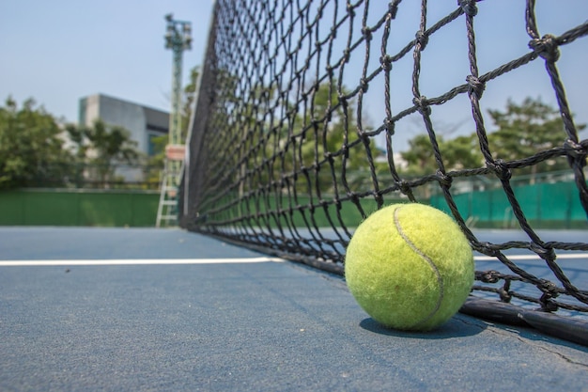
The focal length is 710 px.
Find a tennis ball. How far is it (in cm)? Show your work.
Location: (410, 267)
Opposite edges: (356, 229), (462, 304)
Size in pixels = sqrt((462 - 356)**2 + (304 - 229)**2) = 130 px
True size ~ 6.7 cm
Distance from the camera = focal length * true size / size in pixels = 710 * 6.7 / 130 = 36.6 cm
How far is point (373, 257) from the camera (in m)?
0.37
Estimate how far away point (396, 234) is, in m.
0.37
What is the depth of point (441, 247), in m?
0.37
